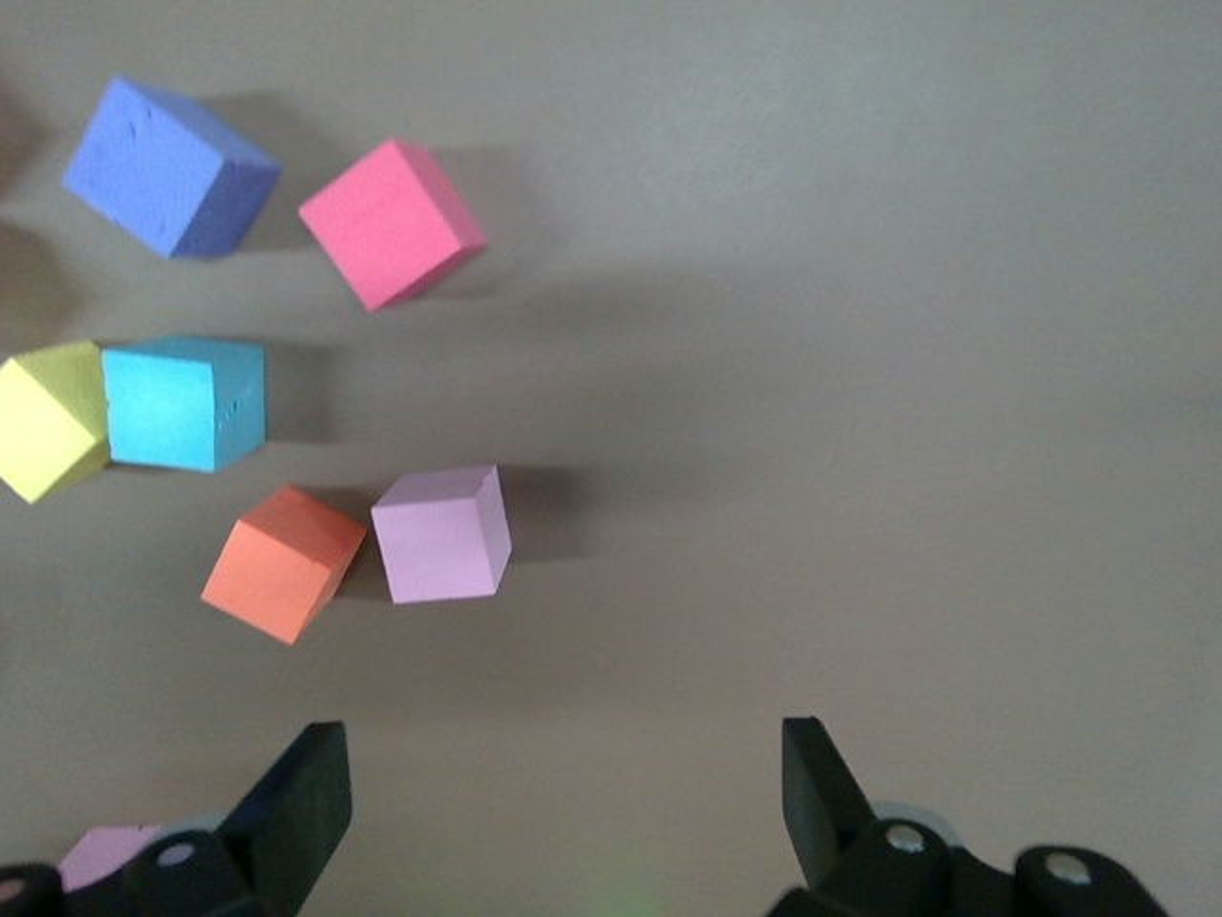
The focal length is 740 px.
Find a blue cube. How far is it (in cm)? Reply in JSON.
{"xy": [159, 163], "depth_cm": 35.0}
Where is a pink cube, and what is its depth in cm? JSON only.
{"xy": [440, 524], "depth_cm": 40.4}
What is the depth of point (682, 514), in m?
0.463
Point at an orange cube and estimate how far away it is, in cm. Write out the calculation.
Location: (287, 554)
Edge pixels: (251, 623), (315, 500)
Size in the image = sqrt((315 - 251)^2 + (623 - 500)^2) = 139 px
Real size: about 8.2 cm
Distance from the camera = focal length * real size / size in the image = 740 * 8.2 / 139 = 43.7 cm
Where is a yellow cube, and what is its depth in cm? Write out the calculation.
Location: (52, 396)
Edge pixels: (54, 348), (54, 490)
Size in the image = 490 - 348 = 142 px
Real size: about 8.0 cm
Distance from the camera = focal length * real size / size in the image = 740 * 8.0 / 142 = 41.7 cm
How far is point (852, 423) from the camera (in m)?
0.440
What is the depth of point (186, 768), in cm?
54.3
